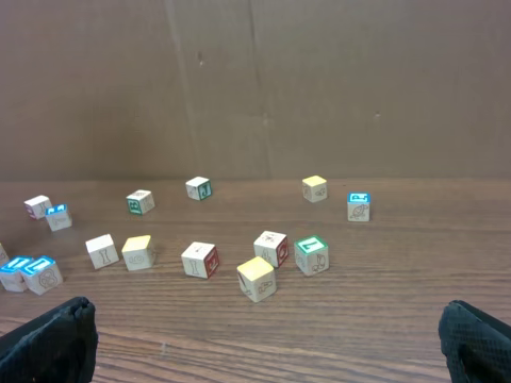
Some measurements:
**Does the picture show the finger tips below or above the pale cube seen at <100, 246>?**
below

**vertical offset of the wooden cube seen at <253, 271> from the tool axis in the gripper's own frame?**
down 15.7 centimeters

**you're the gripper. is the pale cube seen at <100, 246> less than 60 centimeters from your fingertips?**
yes

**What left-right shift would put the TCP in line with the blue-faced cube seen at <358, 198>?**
right 11.2 centimeters

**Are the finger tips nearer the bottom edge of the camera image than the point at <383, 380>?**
no

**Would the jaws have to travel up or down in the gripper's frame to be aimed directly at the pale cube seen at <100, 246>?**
down

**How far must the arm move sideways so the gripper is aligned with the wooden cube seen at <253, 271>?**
left 2.4 centimeters

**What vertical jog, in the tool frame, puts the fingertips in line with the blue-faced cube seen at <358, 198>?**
down 13.8 centimeters

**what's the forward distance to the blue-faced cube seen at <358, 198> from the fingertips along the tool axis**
36.1 centimeters

